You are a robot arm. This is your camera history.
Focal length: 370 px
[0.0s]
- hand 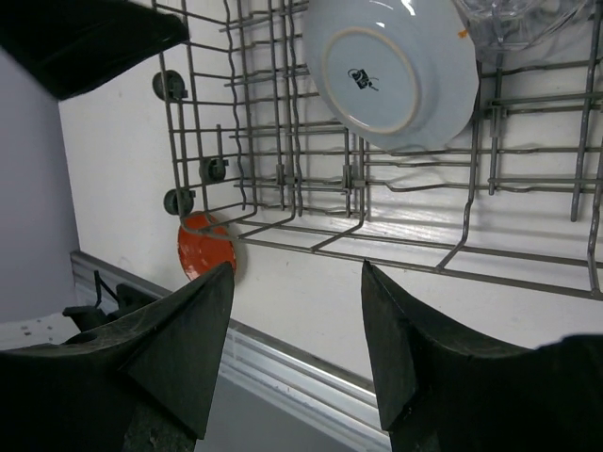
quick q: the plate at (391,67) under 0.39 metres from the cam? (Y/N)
Y

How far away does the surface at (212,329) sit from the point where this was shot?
approx. 0.116 metres

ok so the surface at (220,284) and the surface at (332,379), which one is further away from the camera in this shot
the surface at (332,379)

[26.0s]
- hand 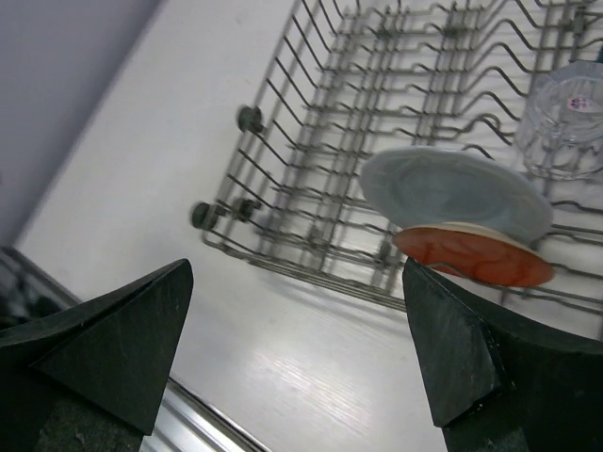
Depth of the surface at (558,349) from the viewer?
approx. 0.064 metres

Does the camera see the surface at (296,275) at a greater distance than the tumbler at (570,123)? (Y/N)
Y

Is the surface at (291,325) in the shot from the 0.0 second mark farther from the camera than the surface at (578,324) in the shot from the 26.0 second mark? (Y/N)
Y

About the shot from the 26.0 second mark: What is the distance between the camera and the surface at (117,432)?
approx. 0.094 metres

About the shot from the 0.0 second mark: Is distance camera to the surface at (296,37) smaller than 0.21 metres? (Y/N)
N

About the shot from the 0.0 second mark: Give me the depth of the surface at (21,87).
approx. 0.691 metres

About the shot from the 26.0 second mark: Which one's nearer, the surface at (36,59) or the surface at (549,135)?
the surface at (549,135)

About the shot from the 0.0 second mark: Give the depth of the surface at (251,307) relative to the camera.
approx. 0.501 metres

